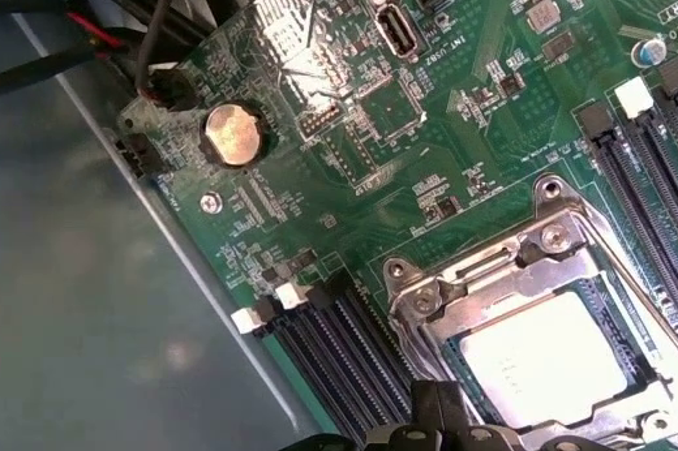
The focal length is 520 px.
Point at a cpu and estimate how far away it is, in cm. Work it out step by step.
Pixel: (548, 357)
Edges: (487, 395), (606, 338)
Size in pixels = √((606 - 487)² + (395 - 338)²) = 132 px
Actual size ≈ 4.2 cm
Depth = focal length × actual size / size in pixels = 520 × 4.2 / 132 = 16.5 cm
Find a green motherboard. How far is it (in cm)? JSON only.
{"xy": [372, 116], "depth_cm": 16.0}
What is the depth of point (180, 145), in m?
0.179
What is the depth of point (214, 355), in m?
0.177
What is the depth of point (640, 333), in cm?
15.8
